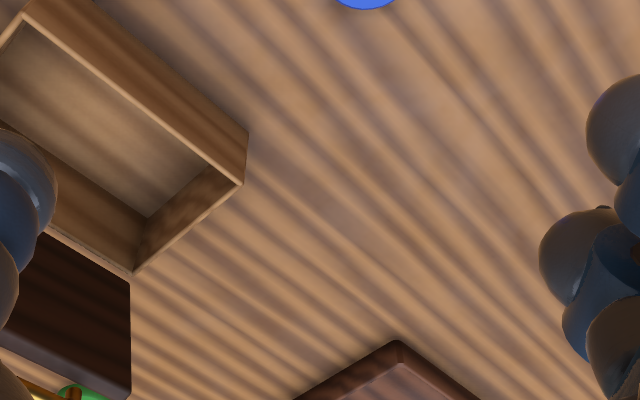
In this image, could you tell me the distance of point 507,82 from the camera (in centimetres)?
31.7

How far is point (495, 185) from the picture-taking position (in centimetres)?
35.9

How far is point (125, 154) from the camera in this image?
0.33 m

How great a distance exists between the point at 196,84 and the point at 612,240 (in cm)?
24.2

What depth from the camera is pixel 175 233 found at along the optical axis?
310mm

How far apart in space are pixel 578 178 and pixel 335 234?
0.498 feet

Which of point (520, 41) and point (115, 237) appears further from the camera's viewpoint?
point (115, 237)

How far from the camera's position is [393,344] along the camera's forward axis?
0.44 m

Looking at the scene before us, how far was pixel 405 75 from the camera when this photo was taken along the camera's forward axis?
1.023ft

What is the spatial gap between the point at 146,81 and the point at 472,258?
238 mm

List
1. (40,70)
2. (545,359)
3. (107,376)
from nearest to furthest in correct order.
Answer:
(107,376), (40,70), (545,359)

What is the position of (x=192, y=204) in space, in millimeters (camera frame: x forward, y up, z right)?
(317, -2, -68)

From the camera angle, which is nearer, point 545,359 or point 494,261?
point 494,261

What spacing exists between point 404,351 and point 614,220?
33.6 centimetres

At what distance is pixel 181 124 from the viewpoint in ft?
0.91

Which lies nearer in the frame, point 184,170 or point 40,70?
point 40,70

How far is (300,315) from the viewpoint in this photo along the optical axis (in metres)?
0.42

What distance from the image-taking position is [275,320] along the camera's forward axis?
0.42 meters

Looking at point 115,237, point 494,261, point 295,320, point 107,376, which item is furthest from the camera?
point 295,320

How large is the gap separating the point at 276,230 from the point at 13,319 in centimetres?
17.5

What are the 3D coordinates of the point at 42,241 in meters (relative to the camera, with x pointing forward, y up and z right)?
(0.287, -0.020, -0.134)

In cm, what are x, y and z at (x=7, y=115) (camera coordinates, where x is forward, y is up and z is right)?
(31.3, 4.5, -16.5)

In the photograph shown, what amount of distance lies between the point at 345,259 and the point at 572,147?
6.09 inches
